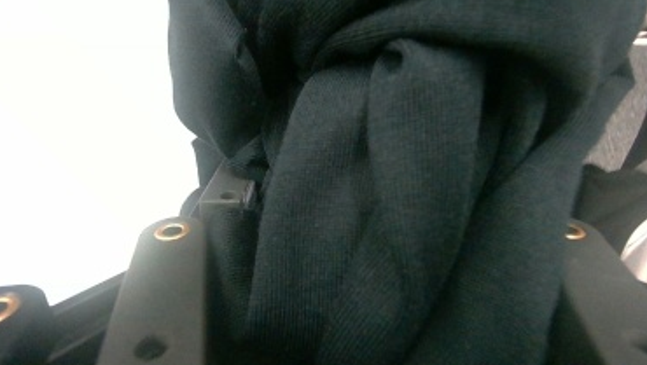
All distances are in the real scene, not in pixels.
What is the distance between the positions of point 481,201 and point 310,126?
3.4 cm

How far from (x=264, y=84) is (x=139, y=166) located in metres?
0.25

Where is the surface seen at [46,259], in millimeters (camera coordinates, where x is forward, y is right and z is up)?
(271, -199, -55)

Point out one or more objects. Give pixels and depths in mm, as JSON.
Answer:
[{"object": "bunched dark knit garment", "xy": [410, 189], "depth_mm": 61}]

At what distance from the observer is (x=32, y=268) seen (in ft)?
0.88

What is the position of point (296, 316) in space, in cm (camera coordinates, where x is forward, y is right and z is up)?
(6.7, -0.5, -2.4)

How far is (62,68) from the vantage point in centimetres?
37.1

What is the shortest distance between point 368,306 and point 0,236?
337mm

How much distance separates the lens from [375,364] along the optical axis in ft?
0.21

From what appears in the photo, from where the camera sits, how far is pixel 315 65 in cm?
7.5

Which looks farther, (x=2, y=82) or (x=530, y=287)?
(x=2, y=82)

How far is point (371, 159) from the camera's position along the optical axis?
0.07 metres

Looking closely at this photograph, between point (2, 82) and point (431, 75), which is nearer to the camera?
point (431, 75)

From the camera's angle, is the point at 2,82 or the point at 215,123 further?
the point at 2,82

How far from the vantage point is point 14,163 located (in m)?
0.32

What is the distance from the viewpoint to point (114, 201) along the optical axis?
286mm

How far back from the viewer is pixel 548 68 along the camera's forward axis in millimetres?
62

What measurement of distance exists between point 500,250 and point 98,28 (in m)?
0.46
